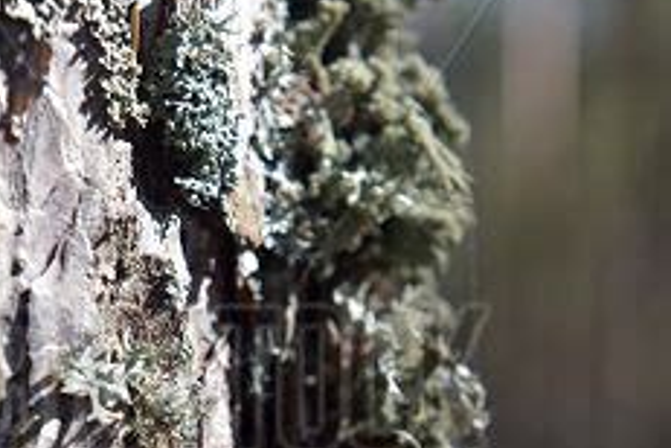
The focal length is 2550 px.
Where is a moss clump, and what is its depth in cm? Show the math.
Pixel: (196, 106)
Endpoints: (190, 10), (207, 208)
Size in the image = sqrt((207 - 190)^2 + (208 - 10)^2) = 199 px
Physical size: about 4.3 cm
Depth = focal length * physical size / size in the image = 2550 * 4.3 / 199 = 55.1 cm
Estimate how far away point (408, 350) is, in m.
0.631
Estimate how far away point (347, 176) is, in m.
0.607
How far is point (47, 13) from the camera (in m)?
0.519
